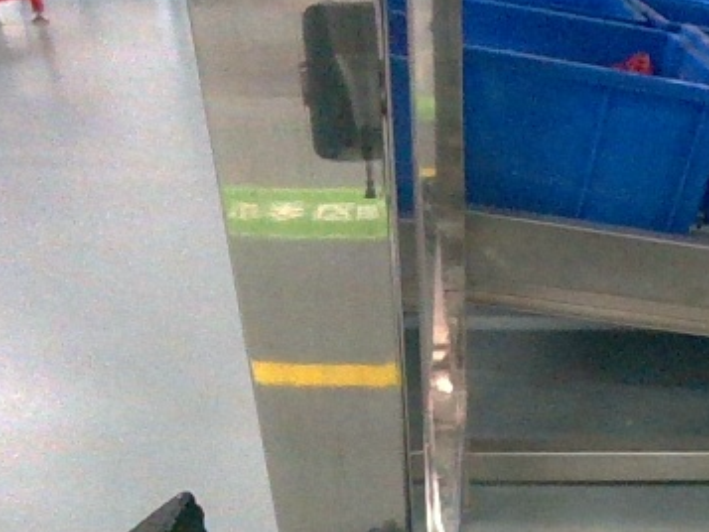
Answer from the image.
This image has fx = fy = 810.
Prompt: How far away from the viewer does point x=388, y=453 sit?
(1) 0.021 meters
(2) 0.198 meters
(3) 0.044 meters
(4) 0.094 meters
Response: 2

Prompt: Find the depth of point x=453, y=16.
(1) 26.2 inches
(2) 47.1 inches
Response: 1

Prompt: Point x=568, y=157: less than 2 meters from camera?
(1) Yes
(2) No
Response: 1

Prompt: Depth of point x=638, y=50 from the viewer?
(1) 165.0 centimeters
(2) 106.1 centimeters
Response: 2

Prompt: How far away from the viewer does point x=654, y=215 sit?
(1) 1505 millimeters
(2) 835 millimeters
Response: 2

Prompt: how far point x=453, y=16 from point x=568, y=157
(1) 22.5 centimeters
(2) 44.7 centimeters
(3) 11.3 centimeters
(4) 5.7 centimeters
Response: 1

